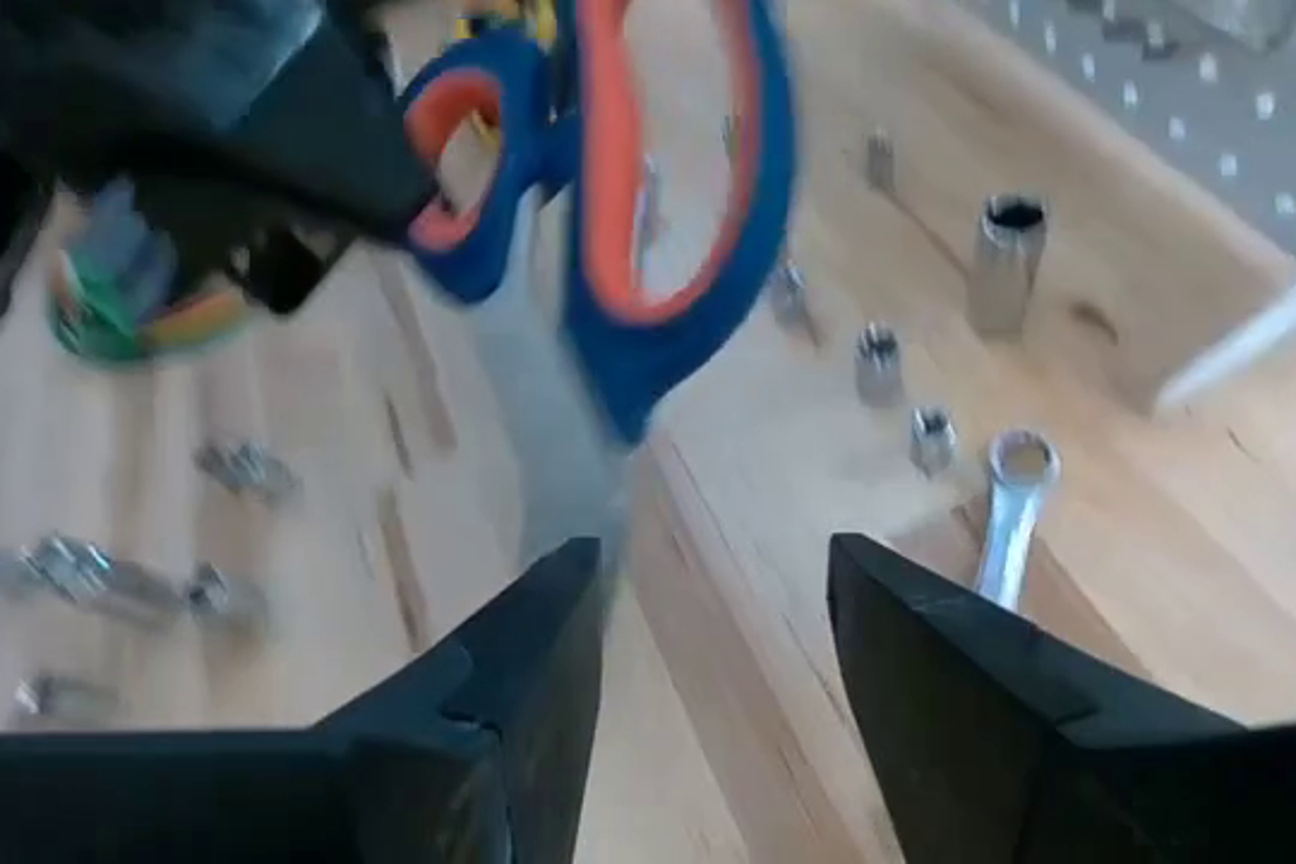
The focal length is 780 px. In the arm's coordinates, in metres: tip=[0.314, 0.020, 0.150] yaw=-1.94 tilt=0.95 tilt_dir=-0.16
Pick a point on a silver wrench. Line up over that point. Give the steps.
Silver wrench: at (1006, 519)
Spot straight below the gripper: (833, 763)
Offset right in the picture ≈ 0.067 m
Offset up in the picture ≈ 0.072 m
Picture right, in the arm's axes = (cos(yaw), sin(yaw)) = (cos(-1.94), sin(-1.94)) = (-0.361, -0.933)
Picture up, in the arm's axes = (-sin(yaw), cos(yaw)) = (0.933, -0.361)
Move = offset right * picture right + offset up * picture up = 0.067 * (-0.361, -0.933) + 0.072 * (0.933, -0.361) = (0.043, -0.089) m
Goal = tip + move = (0.314, 0.020) + (0.043, -0.089) = (0.357, -0.069) m
Distance to move = sqrt(0.043^2 + (-0.089)^2) = 0.099 m
Lined up already (within 0.02 m)? 0.099 >= 0.02, so no
